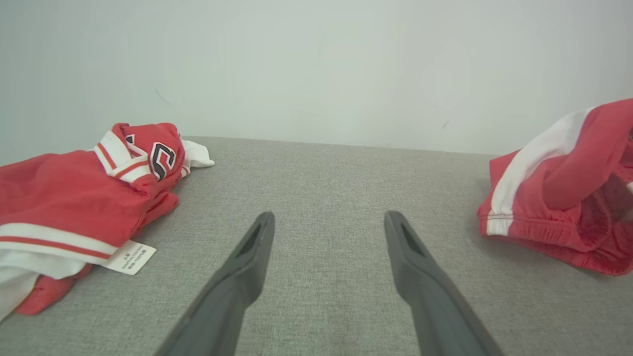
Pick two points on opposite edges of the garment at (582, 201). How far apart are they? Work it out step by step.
Real span ~ 13.4 cm
Endpoints: (582, 110), (582, 267)
Span in the image = 267 - 110 = 157 px
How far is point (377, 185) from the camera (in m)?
0.307
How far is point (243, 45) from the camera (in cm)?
49.3
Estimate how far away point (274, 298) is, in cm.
18.7
